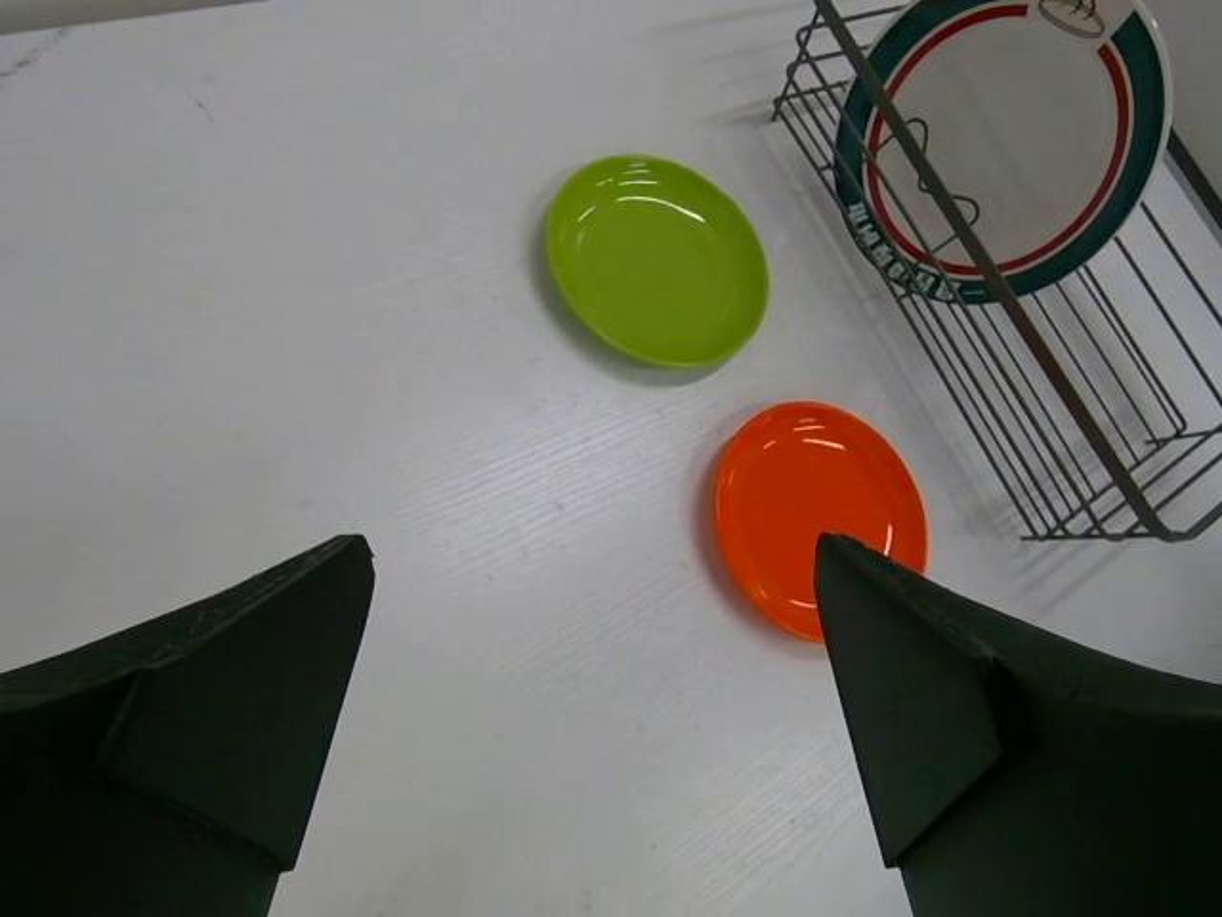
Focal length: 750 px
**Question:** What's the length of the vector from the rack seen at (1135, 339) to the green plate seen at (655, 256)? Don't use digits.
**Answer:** Four hundred thirty-three millimetres.

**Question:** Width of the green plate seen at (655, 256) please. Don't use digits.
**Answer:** One hundred forty-nine millimetres.

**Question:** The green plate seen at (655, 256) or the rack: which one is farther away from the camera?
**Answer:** The rack.

